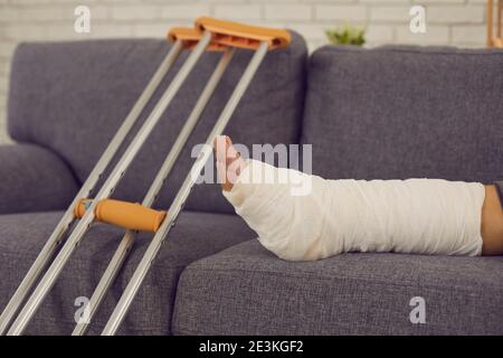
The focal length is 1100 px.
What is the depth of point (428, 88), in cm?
239.7
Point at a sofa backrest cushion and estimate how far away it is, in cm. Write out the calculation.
Location: (115, 81)
Opposite edges: (10, 103), (301, 110)
Span in the image = √((301 - 10)² + (110 - 103)²) = 291 px
Physical span ≈ 70.4 cm
Depth = focal length × physical span / span in the image = 1100 × 70.4 / 291 = 266.1 cm
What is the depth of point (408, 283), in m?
1.93
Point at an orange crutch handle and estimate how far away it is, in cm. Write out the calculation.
Location: (243, 34)
Opposite edges: (196, 26), (290, 41)
Span in the image = √((290 - 196)² + (41 - 26)²) = 95 px
Physical span ≈ 20.9 cm
Depth = focal length × physical span / span in the image = 1100 × 20.9 / 95 = 242.0 cm
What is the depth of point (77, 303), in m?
2.14
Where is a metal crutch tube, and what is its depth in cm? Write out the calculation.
Location: (106, 190)
Opposite edges: (12, 333), (209, 34)
Span in the image = √((209 - 12)² + (333 - 34)²) = 358 px
Physical span ≈ 67.7 cm
Depth = focal length × physical span / span in the image = 1100 × 67.7 / 358 = 208.0 cm
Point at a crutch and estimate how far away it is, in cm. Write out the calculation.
Location: (231, 40)
Opposite edges: (113, 333), (256, 27)
Span in the image = √((256 - 113)² + (333 - 27)²) = 338 px
Physical span ≈ 73.7 cm
Depth = focal length × physical span / span in the image = 1100 × 73.7 / 338 = 239.9 cm
